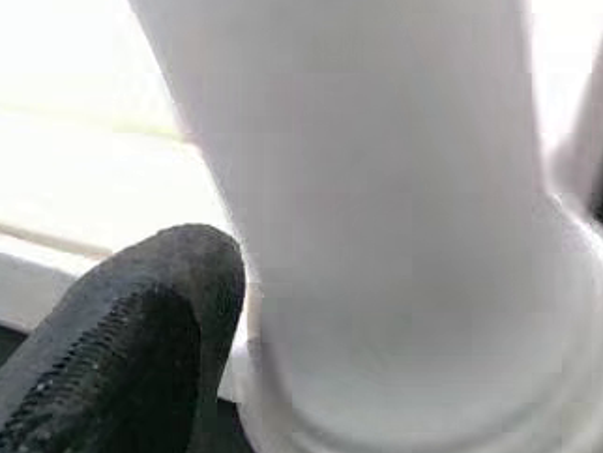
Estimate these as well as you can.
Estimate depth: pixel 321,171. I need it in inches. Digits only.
2.8
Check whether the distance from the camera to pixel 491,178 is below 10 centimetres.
yes
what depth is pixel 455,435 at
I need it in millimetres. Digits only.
88
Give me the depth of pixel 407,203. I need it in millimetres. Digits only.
72
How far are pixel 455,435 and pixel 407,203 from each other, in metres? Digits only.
0.031
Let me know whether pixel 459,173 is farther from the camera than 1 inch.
yes
